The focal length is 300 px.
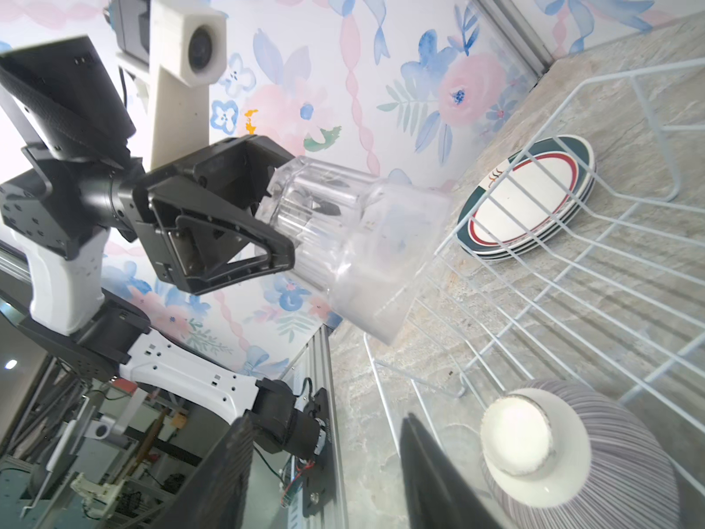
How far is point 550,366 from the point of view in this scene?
30.3cm

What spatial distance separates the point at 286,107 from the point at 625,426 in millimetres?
643

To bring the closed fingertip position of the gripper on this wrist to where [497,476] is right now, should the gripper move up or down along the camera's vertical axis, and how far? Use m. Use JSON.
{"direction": "down", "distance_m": 0.088}

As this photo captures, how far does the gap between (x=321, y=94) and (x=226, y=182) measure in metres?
0.497

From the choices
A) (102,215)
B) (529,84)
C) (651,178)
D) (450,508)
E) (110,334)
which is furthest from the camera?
(529,84)

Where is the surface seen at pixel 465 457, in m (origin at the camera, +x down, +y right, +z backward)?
(0.184, 0.113, -0.314)

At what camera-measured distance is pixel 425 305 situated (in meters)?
0.488

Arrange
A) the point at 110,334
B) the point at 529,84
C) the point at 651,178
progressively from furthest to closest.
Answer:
the point at 529,84 → the point at 110,334 → the point at 651,178

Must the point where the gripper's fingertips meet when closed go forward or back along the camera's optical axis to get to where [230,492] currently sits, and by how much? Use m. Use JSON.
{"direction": "back", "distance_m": 0.030}

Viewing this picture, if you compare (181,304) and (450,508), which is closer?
(450,508)

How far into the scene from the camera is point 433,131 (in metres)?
0.675

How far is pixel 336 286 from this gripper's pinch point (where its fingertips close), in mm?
70

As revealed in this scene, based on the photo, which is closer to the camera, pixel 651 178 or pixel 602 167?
pixel 651 178

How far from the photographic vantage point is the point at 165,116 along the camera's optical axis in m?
0.158

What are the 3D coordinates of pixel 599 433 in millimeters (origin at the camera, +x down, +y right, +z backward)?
(96, 149, -196)

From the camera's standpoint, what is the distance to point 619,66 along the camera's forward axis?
18.07 inches

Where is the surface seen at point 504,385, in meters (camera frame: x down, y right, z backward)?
(0.118, 0.156, -0.324)

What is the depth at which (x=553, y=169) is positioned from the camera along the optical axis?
1.364ft

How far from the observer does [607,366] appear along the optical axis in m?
0.269

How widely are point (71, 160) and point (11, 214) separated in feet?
0.280

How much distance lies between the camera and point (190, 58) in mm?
145

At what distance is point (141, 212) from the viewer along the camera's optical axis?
154 mm

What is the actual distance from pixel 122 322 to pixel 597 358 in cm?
55.6

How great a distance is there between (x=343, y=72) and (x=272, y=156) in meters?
0.499

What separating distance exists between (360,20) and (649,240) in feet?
1.868

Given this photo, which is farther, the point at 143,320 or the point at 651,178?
the point at 143,320

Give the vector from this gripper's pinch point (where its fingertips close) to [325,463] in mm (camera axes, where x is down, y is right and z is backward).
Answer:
(244, -35, -374)
